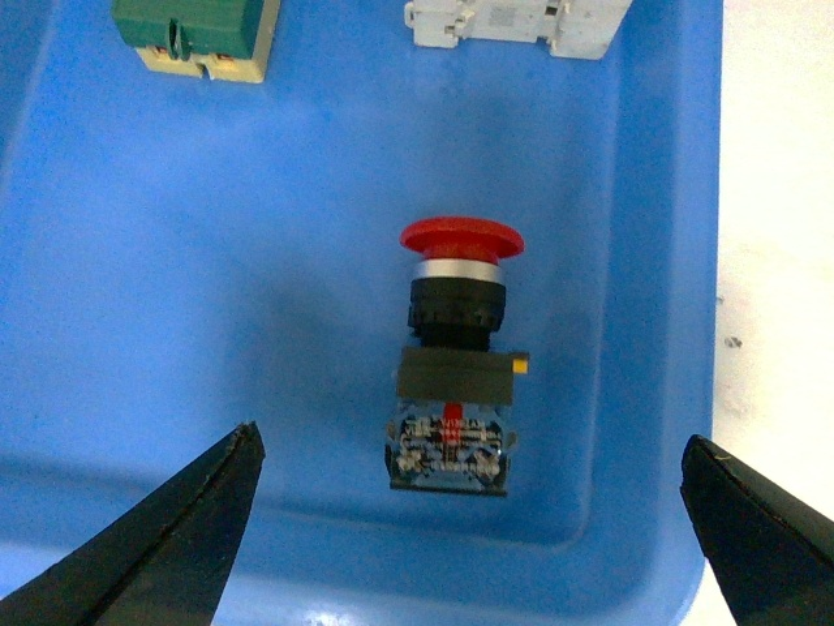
In pixel coordinates, is x of the white rectangular block located at x=515, y=20 minus x of the green-and-cream switch block located at x=197, y=26 positive or negative?
Positive.
Someone faces the lens and wants the white rectangular block located at x=515, y=20. Starting from the green-and-cream switch block located at x=197, y=26, which way should they reach, their left or right?
Left.
